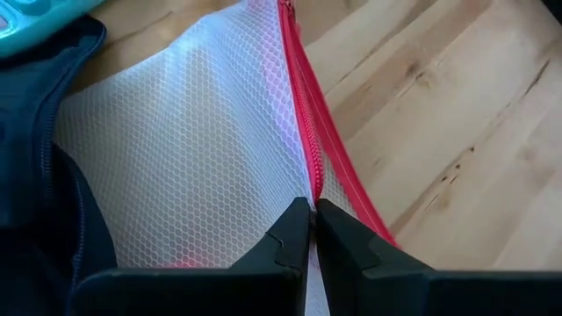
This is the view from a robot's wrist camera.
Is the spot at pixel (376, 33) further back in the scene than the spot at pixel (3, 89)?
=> Yep.
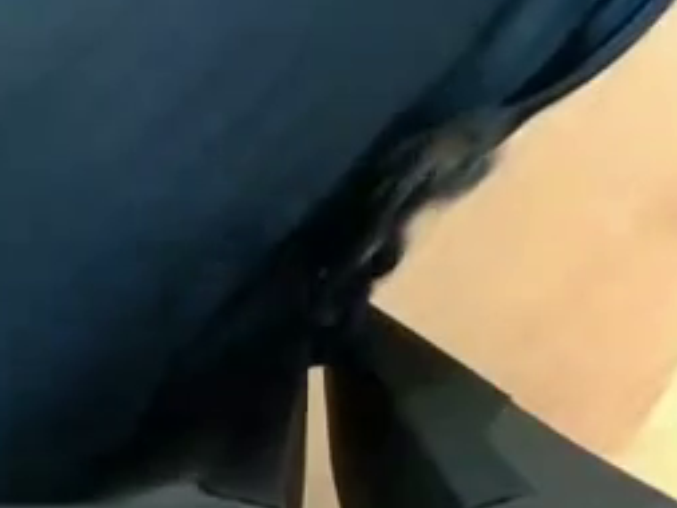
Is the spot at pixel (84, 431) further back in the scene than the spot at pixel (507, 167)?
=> Nope.
